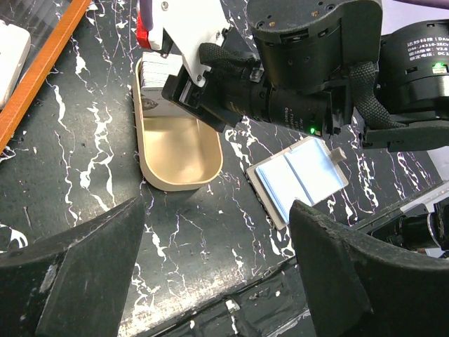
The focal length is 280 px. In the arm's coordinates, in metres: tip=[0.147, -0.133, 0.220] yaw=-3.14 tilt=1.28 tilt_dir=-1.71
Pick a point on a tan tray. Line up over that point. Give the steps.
Tan tray: at (179, 147)
Spot straight below the gripper: (143, 244)
Error right in the picture ≈ 0.034 m
Error up in the picture ≈ 0.133 m
Picture right, in the arm's axes = (cos(yaw), sin(yaw)) = (cos(-3.14), sin(-3.14)) = (-1.000, -0.002)
Picture up, in the arm's axes = (-sin(yaw), cos(yaw)) = (0.002, -1.000)
Move = error right · picture right + error up · picture up = 0.034 · (-1.000, -0.002) + 0.133 · (0.002, -1.000) = (-0.034, -0.133) m
New position = tip + move = (0.147, -0.133) + (-0.034, -0.133) = (0.113, -0.266) m
Length of the move = √((-0.034)² + (-0.133)²) = 0.137 m
Lined up already (within 0.02 m)? 0.137 ≥ 0.02, so no
